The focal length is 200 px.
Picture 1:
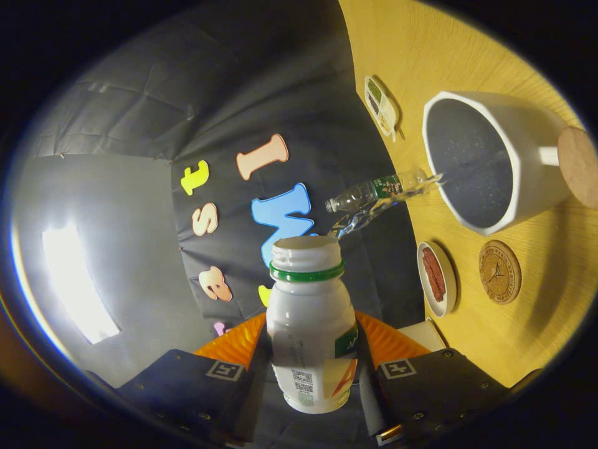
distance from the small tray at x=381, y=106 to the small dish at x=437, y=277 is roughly forty-six centimetres
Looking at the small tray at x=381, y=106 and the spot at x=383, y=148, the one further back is the spot at x=383, y=148.
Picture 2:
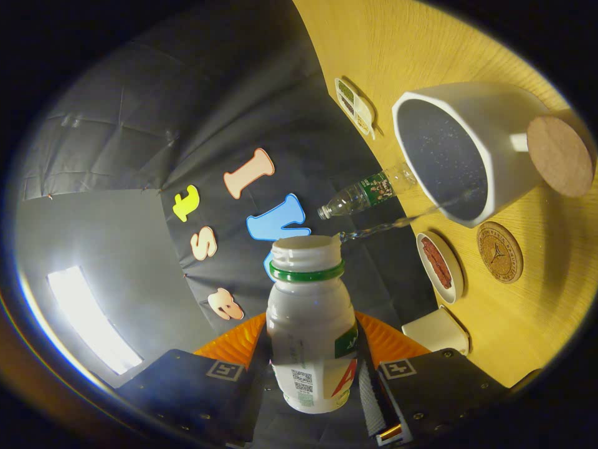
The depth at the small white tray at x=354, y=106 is thirty-eight centimetres.
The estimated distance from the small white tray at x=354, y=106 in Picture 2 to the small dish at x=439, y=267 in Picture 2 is forty-six centimetres.
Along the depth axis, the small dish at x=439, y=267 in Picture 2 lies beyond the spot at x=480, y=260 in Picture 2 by sixteen centimetres.
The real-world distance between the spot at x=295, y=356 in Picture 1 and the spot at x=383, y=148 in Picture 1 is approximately eighty-two centimetres.
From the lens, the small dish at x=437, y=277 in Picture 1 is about thirty-five centimetres away.
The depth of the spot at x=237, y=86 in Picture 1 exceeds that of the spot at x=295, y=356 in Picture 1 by fifty-seven centimetres.
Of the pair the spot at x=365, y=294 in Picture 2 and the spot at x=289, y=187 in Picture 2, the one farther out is the spot at x=289, y=187 in Picture 2.
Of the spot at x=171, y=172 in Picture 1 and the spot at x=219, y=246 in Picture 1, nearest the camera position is the spot at x=219, y=246 in Picture 1.
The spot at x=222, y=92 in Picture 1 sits sixty-six centimetres from the camera.
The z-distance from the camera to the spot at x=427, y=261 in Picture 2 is forty-three centimetres.
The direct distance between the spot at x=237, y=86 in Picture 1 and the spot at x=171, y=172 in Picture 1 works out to eighty-six centimetres.
